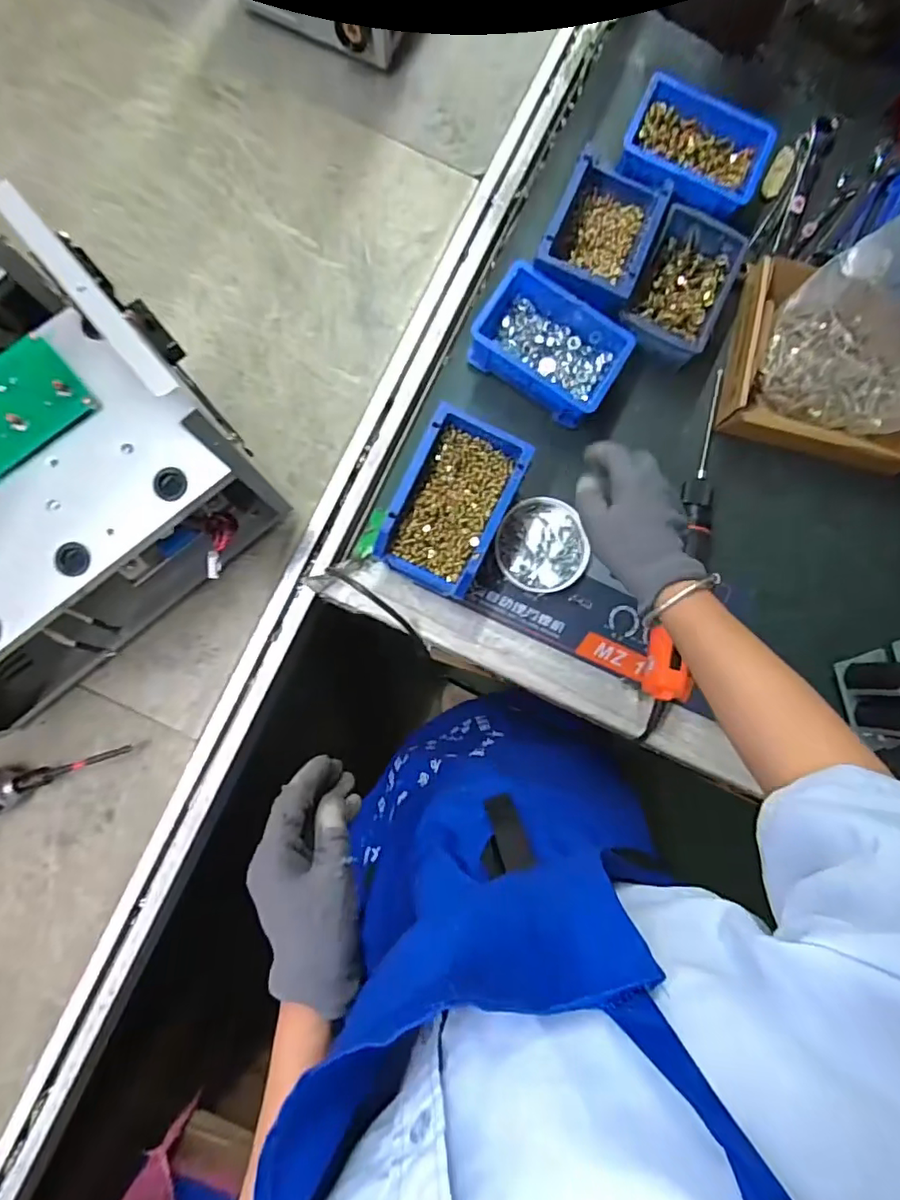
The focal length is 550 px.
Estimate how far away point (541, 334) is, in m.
0.553
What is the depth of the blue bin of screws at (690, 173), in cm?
61.6
